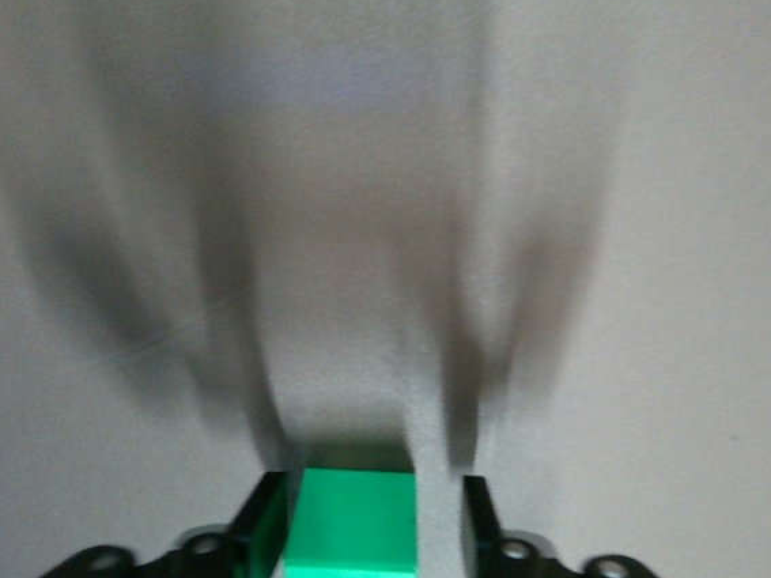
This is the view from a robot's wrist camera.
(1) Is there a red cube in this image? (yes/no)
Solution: no
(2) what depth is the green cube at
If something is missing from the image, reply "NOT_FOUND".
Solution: 13.4cm
